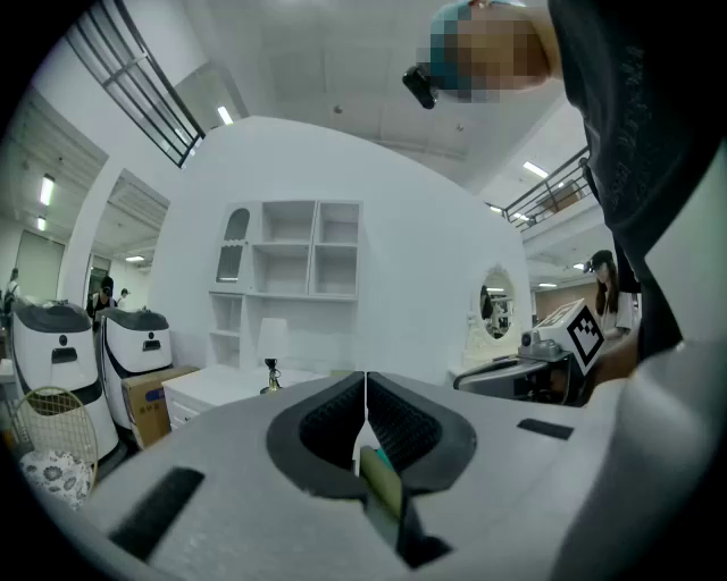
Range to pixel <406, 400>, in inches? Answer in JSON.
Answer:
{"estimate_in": 2.7}
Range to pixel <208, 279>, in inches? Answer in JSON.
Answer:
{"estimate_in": 35.0}
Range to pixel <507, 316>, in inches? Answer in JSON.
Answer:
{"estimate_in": 49.4}
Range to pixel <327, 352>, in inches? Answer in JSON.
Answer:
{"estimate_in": 44.4}
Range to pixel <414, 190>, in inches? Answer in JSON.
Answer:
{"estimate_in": 53.9}
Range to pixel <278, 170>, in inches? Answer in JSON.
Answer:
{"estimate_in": 50.5}
